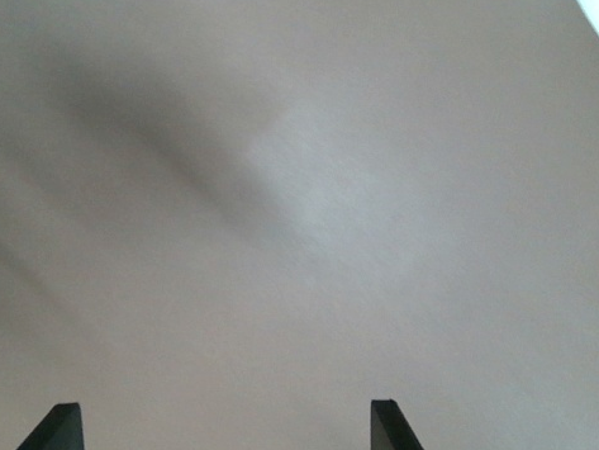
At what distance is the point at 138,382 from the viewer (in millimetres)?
360

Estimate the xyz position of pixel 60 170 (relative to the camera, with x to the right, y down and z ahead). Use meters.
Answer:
(-0.164, -0.037, 0.323)

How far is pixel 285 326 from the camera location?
36.5cm

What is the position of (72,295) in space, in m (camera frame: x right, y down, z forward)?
(-0.164, 0.051, 0.341)

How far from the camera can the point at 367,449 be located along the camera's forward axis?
395 mm

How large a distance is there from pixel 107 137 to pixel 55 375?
18.3 centimetres

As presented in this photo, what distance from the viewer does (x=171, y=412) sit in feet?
1.208

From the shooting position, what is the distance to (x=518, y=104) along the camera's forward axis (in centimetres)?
35.3

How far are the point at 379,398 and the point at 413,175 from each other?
0.174 meters

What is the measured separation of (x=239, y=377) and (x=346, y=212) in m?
0.148

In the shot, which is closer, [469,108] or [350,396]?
[469,108]

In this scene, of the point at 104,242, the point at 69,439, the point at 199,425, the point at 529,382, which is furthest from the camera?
the point at 529,382

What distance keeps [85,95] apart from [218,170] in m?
0.101

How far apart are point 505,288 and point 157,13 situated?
0.316m

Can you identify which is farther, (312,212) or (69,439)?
(312,212)

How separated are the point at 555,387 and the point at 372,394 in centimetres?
14.7

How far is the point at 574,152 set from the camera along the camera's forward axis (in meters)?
0.366

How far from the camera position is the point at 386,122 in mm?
344

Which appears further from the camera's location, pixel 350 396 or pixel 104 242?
pixel 350 396

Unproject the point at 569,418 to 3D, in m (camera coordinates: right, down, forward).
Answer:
(0.218, 0.157, 0.410)

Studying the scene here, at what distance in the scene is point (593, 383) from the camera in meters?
0.406

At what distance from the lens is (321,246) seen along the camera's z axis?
14.02 inches

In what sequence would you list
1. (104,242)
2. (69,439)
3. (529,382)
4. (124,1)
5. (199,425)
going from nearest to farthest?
(69,439)
(124,1)
(104,242)
(199,425)
(529,382)
